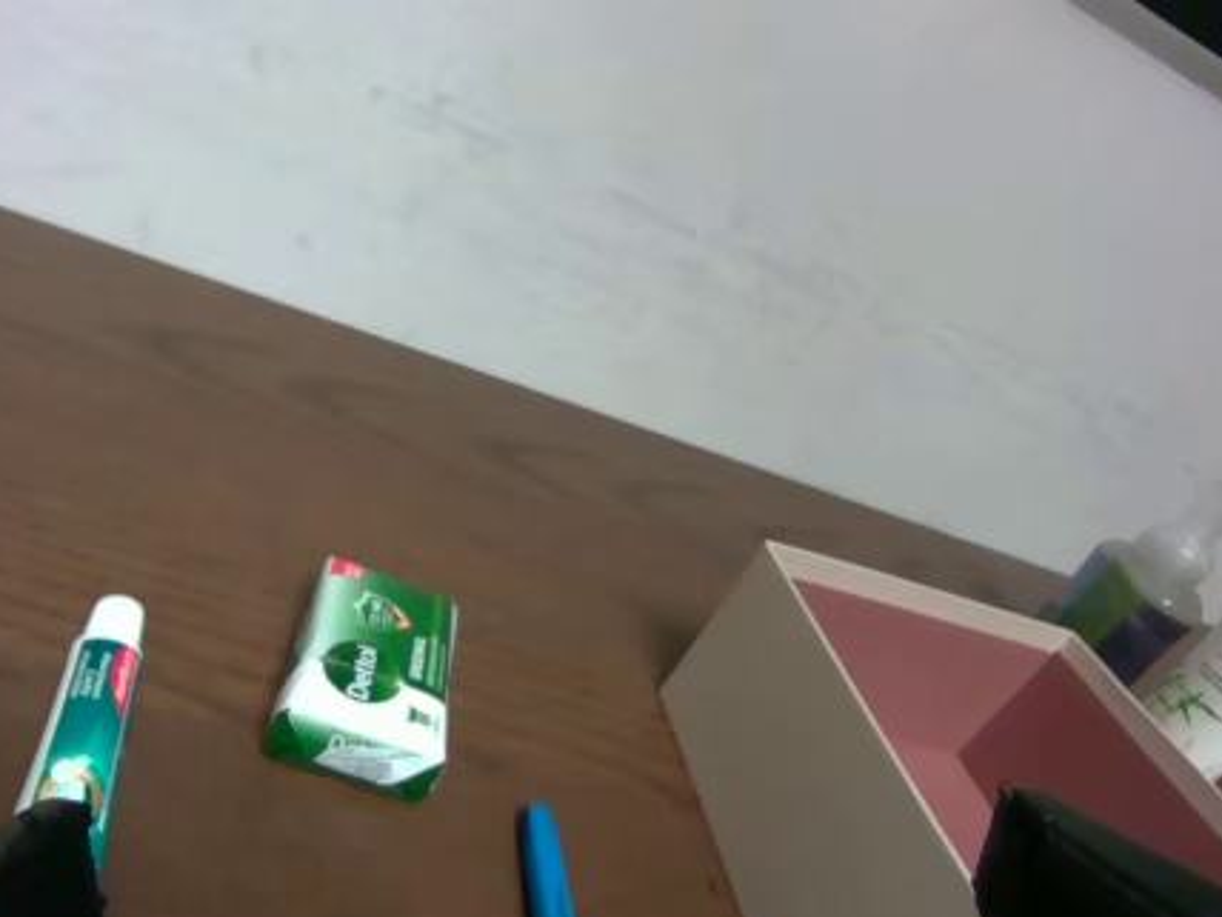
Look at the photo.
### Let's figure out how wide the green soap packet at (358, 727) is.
That'd be about 5.5 cm.

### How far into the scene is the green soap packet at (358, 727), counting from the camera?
Roughly 29.8 cm from the viewpoint.

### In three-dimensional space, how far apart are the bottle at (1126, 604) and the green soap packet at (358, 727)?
Close to 50.6 cm.

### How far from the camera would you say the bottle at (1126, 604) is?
The depth is 57.0 cm.

